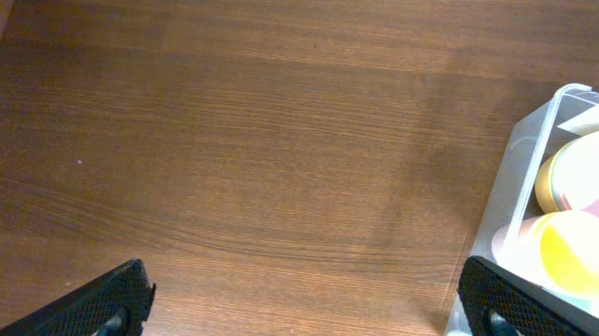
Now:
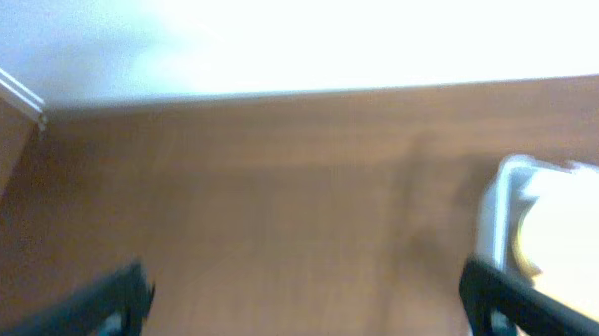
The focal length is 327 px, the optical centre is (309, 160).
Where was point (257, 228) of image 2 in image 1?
[271, 125]
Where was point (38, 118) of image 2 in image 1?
out of view
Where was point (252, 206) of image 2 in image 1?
[267, 102]
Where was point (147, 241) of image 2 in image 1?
[153, 125]
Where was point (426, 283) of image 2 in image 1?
[439, 202]
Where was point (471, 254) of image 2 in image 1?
[493, 180]
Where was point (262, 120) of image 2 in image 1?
[286, 6]
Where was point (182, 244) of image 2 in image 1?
[190, 133]
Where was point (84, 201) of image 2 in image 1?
[85, 75]
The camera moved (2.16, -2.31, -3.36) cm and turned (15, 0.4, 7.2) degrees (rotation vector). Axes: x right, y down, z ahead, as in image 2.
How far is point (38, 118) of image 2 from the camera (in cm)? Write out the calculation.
Same point in image 1: out of view, so can't triangulate
Depth ≈ 60.0 cm
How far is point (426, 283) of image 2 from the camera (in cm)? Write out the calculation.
Same point in image 1: (439, 202)
Lens distortion: small
Corrected for the turn = (439, 202) rotated by (-15, -0.4, -7.2) degrees = (455, 275)
Disparity in x = 455 - 426 = 29 px
Pixels from centre = 455 - 309 = 146 px
Depth = (focal length · move right - pixels from centre · move ahead) / disparity = (327 · 2.16 - 146 · (-3.36)) / 29 = (706.32 - (-490.56)) / 29 = 1196.88 / 29 = 41.3 cm
